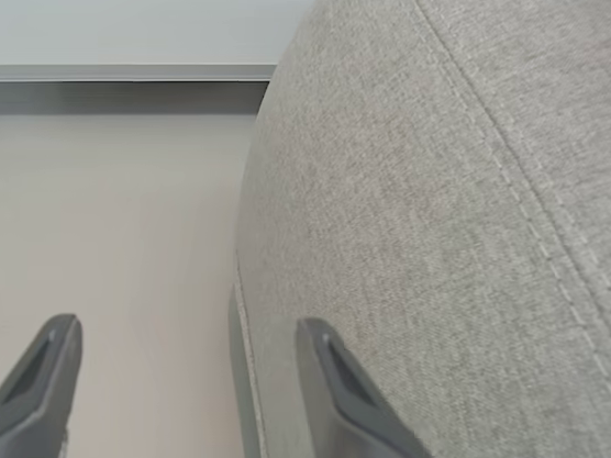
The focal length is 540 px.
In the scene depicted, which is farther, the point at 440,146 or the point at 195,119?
the point at 195,119

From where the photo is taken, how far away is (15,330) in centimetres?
44.0

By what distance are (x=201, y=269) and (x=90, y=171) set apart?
0.596ft

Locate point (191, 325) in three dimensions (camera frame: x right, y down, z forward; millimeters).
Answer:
(-102, 89, 485)

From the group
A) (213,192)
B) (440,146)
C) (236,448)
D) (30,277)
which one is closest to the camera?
(440,146)

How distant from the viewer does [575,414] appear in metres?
0.139

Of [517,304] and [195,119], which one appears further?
[195,119]

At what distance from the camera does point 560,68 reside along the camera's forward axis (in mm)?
193

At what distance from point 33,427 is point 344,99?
196 mm

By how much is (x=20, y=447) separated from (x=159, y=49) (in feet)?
1.899

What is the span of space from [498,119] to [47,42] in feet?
1.682

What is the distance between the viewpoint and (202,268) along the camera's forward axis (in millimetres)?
529

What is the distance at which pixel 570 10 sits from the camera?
0.209 meters

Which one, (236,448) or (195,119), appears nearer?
(236,448)

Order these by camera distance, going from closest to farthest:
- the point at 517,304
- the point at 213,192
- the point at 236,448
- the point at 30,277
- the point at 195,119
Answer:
the point at 517,304 < the point at 236,448 < the point at 30,277 < the point at 213,192 < the point at 195,119

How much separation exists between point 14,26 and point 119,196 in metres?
0.205

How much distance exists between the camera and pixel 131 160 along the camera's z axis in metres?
0.604

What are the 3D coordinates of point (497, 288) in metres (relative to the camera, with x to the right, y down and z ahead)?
(0.051, 0.017, 0.163)

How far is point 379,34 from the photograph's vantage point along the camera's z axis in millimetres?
240

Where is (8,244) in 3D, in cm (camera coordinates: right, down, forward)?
(-29.7, 1.2, 49.8)

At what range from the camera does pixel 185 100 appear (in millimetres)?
690

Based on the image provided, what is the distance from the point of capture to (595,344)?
144mm

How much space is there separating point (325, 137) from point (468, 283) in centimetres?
9.9
